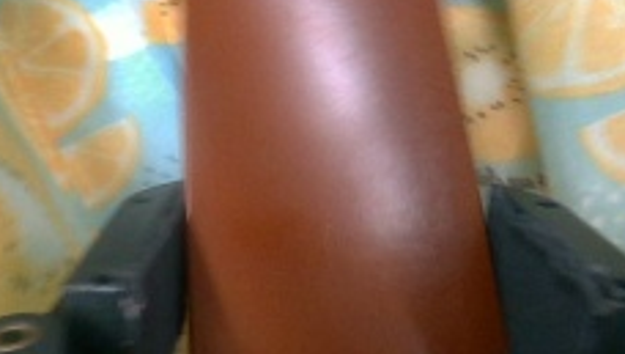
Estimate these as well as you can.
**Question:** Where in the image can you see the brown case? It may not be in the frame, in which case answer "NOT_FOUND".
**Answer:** x=327, y=80

